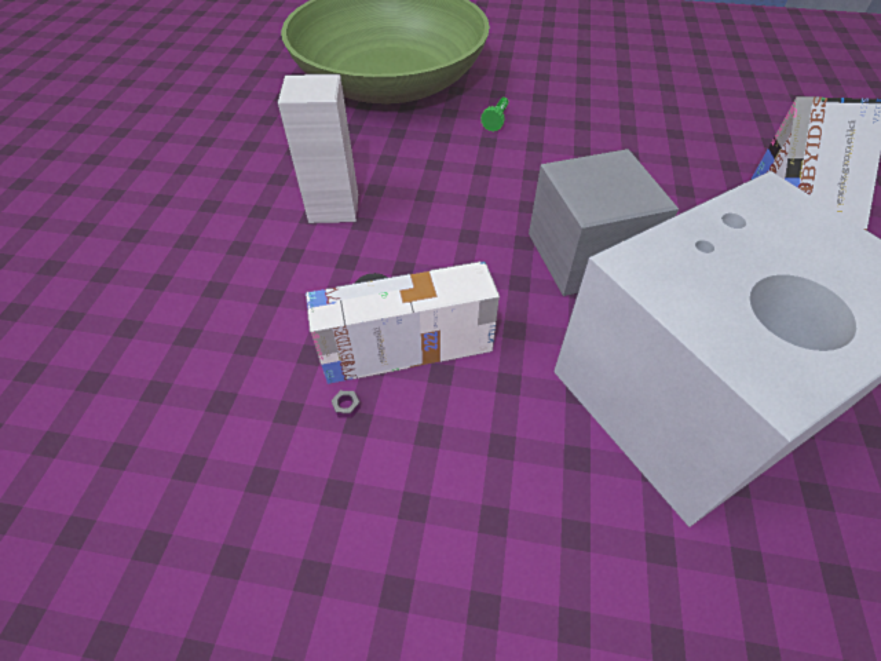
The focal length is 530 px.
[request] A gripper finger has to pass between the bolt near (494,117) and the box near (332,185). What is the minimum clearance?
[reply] Roughly 0.10 m.
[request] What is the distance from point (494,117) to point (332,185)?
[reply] Roughly 0.12 m.
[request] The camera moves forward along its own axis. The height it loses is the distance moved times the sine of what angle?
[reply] Roughly 53°.
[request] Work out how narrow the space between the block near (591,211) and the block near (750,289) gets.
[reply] Roughly 0.02 m.
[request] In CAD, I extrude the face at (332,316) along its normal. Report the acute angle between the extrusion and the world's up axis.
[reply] Roughly 0°.
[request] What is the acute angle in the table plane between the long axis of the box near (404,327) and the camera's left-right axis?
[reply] Roughly 14°.
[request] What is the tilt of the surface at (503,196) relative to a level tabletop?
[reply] Roughly 0°.
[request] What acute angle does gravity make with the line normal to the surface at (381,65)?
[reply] Roughly 0°.
